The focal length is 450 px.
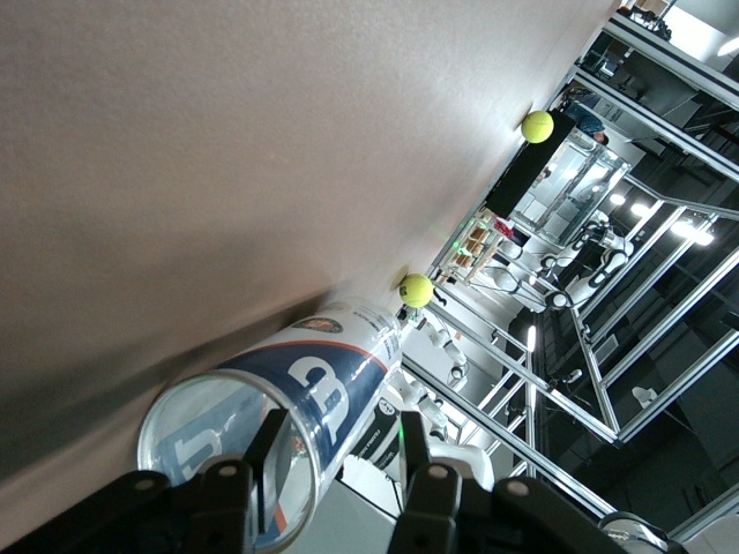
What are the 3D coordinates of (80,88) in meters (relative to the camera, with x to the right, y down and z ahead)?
(-0.044, -0.029, 0.066)

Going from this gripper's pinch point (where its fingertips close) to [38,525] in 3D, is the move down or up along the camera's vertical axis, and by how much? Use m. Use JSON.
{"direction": "down", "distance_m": 0.019}

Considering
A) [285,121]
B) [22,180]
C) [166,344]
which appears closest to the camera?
[22,180]

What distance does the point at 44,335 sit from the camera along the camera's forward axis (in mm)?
93

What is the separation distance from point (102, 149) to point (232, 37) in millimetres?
33

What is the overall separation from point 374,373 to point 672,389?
2.131 meters

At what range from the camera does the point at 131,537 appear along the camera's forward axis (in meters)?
0.101

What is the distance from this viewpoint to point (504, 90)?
46.0 centimetres

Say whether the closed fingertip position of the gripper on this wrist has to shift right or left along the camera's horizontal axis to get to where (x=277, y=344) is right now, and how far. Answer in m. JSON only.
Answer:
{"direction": "left", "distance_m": 0.030}

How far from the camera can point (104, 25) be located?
6.4 centimetres

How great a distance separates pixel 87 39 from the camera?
0.206 ft

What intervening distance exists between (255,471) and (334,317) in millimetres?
117

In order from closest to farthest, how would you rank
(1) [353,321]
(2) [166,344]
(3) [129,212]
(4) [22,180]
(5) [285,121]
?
(4) [22,180], (3) [129,212], (5) [285,121], (2) [166,344], (1) [353,321]

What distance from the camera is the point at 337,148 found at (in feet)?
0.554

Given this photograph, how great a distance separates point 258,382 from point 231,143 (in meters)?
0.088

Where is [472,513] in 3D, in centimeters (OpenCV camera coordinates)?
(2.4, 5.6, 10.8)

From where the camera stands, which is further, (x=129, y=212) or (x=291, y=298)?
(x=291, y=298)

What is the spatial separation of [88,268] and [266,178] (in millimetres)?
58

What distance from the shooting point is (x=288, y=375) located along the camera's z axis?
0.171m

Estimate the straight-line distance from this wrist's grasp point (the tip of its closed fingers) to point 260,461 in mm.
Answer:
46

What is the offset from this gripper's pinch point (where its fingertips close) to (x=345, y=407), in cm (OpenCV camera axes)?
(-0.1, -1.0, 2.1)

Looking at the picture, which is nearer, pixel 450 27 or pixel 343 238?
pixel 450 27

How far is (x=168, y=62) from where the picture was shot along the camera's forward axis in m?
0.077

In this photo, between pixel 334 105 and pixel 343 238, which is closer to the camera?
pixel 334 105

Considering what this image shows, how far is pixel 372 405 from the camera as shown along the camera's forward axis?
0.221 m

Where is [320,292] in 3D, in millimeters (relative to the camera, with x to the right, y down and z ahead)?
(-35, 7, 300)

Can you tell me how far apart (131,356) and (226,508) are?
0.193 ft
